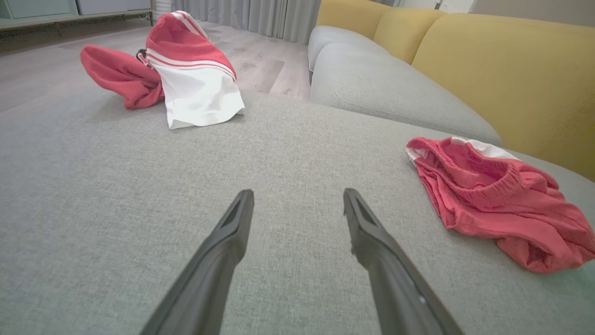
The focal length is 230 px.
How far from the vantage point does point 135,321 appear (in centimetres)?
12.8

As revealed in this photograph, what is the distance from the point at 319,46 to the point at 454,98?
3.745 ft

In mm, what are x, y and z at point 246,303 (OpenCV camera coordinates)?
(-33, 81, 145)

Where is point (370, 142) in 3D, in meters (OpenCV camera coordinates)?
(0.103, -0.050, 0.322)

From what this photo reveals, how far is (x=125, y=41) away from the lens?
175.4 cm

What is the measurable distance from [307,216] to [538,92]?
2.869 ft

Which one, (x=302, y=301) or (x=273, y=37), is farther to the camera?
(x=273, y=37)

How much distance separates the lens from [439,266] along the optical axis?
7.38 inches

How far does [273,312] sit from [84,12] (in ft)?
8.039

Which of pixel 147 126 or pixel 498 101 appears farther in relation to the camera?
pixel 498 101

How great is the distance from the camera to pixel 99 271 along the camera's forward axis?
14.1cm

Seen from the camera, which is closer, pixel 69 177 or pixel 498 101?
pixel 69 177

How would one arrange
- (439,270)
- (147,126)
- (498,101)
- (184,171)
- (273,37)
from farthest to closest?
1. (273,37)
2. (498,101)
3. (147,126)
4. (184,171)
5. (439,270)

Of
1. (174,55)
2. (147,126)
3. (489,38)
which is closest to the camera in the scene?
(147,126)

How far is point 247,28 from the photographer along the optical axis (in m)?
3.261

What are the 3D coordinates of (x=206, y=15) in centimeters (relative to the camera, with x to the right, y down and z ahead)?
(-131.3, -234.5, 319.3)

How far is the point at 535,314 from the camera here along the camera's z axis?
6.78 inches

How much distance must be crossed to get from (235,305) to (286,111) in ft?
0.936

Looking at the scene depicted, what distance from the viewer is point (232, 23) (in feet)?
10.616

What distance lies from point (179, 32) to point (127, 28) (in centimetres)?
260.5

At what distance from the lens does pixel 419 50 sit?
1397 millimetres

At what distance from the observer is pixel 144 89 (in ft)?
0.940

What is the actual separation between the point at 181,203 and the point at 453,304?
0.228 m
